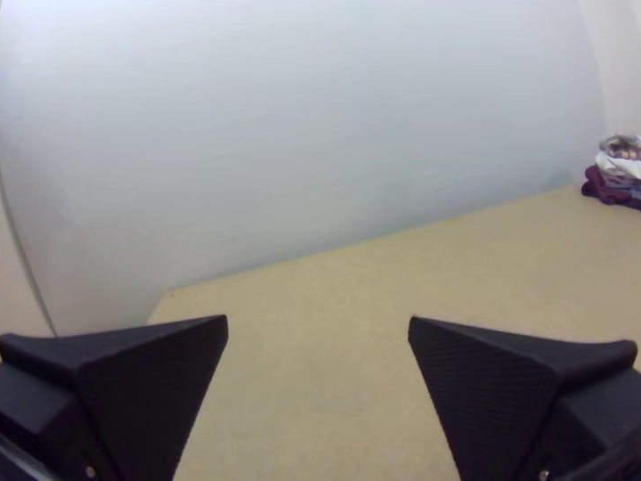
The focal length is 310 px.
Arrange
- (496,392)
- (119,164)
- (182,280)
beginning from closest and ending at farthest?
1. (496,392)
2. (119,164)
3. (182,280)

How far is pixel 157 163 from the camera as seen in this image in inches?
19.72

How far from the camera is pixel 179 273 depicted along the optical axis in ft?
1.85

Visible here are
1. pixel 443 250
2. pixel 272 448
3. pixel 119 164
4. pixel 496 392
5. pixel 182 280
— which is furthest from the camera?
pixel 182 280

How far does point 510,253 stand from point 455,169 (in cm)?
30.4

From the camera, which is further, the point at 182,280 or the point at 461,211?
the point at 461,211

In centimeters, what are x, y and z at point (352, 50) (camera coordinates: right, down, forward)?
(6.1, -36.5, 50.7)

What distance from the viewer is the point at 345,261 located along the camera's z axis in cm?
45.6

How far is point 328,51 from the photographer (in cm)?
50.0

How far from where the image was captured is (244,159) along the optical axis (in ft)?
1.75

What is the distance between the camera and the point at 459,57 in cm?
54.5

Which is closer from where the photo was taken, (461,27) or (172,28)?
(172,28)

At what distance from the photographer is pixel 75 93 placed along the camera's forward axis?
1.368 feet

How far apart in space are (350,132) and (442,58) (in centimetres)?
28.0

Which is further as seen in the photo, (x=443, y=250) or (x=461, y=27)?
(x=461, y=27)

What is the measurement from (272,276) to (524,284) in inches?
13.60

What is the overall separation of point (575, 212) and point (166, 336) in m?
0.66

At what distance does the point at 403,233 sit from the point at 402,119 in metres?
0.24

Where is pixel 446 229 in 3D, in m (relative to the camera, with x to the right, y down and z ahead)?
(0.215, -0.020, 0.495)

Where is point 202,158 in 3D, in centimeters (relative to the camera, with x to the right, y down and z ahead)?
(-21.4, -14.9, 51.7)

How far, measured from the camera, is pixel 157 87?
0.46 m

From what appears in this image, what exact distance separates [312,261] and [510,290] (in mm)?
293

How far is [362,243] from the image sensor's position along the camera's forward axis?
51.0 centimetres
